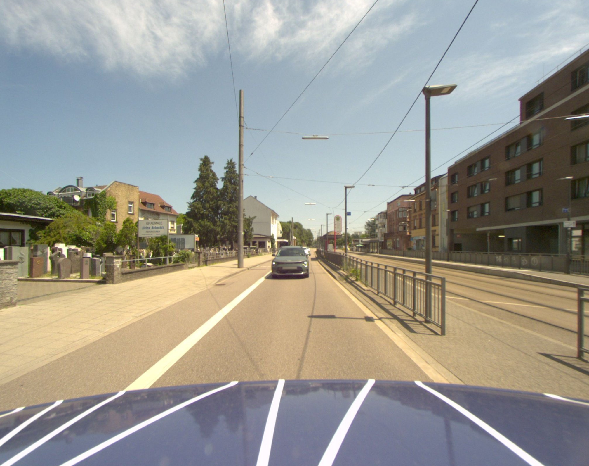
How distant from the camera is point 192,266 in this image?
16.5 meters

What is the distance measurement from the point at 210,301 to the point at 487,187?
40333 millimetres

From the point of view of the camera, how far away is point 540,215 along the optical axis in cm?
2711

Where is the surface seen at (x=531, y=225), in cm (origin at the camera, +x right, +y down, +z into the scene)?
(2380, -67, 2814)

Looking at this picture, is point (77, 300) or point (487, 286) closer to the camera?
point (77, 300)

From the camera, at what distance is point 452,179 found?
4414cm

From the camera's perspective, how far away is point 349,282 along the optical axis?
11155 mm

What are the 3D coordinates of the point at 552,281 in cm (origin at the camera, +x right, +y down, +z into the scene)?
(1104, 211, 1186)

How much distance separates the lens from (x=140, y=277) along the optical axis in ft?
35.1

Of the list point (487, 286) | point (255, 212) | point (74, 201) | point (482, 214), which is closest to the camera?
point (487, 286)

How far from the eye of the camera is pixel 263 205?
6471cm

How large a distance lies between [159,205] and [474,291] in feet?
181

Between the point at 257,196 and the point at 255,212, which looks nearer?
the point at 255,212

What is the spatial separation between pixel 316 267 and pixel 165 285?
11.7 m

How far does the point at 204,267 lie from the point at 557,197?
1231 inches

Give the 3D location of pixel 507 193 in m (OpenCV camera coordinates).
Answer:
(24.09, -4.40, 31.75)

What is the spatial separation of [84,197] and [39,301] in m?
43.1

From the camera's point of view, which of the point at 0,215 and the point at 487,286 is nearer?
the point at 487,286

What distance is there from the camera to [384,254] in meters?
45.8

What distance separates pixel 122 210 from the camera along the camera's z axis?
4337cm

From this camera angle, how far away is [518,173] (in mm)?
30982

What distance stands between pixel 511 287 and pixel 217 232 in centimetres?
3593

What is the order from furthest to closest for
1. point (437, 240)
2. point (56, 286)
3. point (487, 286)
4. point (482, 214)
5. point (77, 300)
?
1. point (437, 240)
2. point (482, 214)
3. point (487, 286)
4. point (56, 286)
5. point (77, 300)
